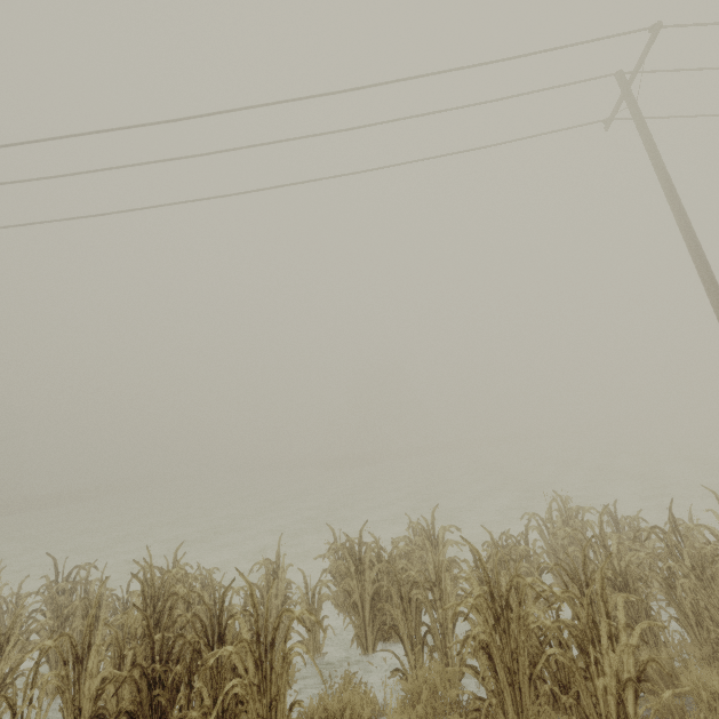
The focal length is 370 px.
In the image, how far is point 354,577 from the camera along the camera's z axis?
5.90 meters

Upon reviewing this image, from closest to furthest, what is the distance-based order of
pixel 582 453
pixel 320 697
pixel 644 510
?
pixel 320 697, pixel 644 510, pixel 582 453

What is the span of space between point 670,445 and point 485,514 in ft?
103

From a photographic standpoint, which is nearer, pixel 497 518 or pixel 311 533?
pixel 497 518

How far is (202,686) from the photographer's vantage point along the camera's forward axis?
3019mm

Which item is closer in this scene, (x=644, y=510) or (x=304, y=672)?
(x=304, y=672)

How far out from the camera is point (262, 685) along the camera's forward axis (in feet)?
9.92

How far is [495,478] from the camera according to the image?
26.8 m

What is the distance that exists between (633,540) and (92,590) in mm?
9399

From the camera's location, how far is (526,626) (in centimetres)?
322

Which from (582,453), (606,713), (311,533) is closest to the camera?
(606,713)

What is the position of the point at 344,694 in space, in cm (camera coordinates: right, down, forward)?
(-16, 352, 381)

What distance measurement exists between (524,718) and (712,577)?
3660 millimetres

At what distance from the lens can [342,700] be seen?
12.6ft

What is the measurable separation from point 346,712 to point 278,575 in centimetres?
327

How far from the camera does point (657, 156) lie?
9.49m

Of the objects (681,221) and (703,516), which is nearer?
(681,221)
